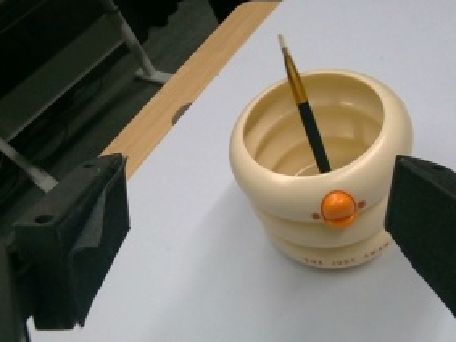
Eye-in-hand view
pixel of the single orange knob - <339, 205>
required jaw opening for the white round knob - Not in the image.
